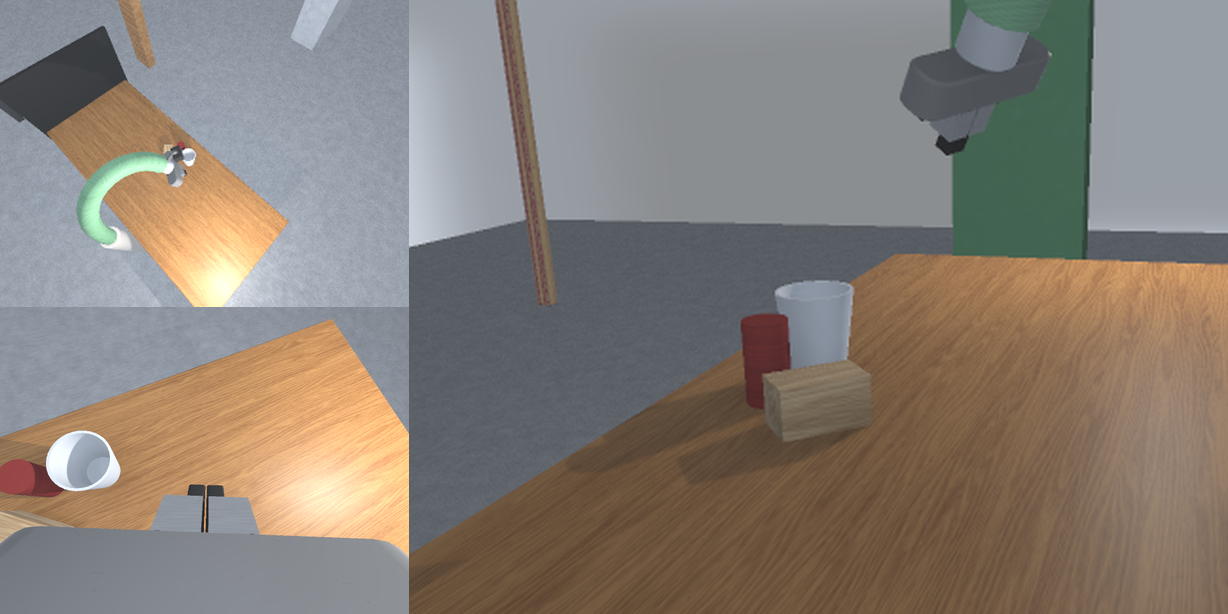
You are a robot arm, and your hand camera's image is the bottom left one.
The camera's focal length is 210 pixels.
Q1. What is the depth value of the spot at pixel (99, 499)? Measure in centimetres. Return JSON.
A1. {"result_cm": 30.2}

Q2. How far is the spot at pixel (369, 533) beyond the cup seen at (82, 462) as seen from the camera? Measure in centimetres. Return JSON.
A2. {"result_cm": 6.0}

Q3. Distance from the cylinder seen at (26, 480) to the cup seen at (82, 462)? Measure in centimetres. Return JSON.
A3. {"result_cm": 6.7}

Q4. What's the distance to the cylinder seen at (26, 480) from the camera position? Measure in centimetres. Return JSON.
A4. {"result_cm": 23.1}

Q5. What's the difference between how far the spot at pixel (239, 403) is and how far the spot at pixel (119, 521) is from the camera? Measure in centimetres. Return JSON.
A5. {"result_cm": 6.8}

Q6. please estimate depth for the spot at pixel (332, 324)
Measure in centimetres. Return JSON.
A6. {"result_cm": 43.9}

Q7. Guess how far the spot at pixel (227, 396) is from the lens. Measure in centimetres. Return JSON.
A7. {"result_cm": 36.8}

